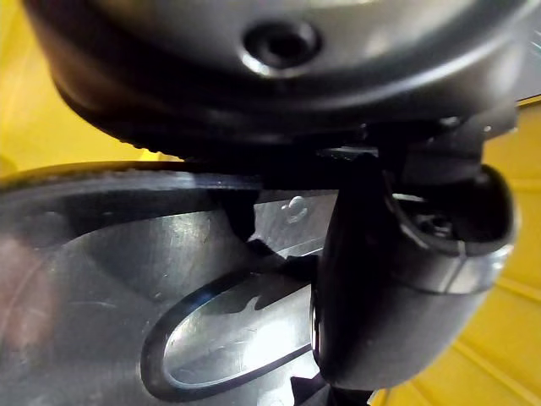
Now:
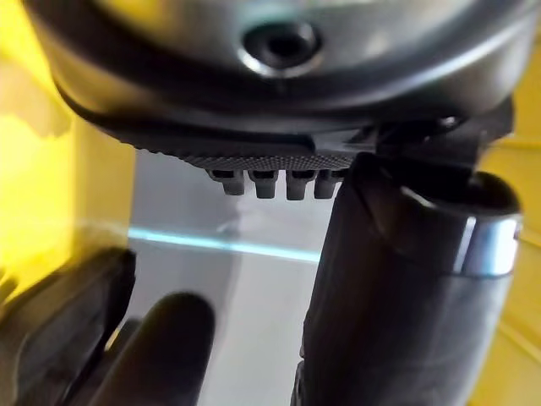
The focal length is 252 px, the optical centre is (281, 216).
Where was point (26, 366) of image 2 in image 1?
out of view
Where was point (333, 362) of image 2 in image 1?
on the gripper
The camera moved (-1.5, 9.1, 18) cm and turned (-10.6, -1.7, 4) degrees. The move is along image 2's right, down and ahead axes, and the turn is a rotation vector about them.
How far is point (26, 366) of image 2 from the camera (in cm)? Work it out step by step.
Match in image 1: out of view, so can't triangulate
Estimated depth ≈ 6.5 cm
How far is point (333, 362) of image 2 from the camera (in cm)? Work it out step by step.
Match in image 1: it moves with the camera, so can't triangulate
Estimated depth ≈ 6.4 cm
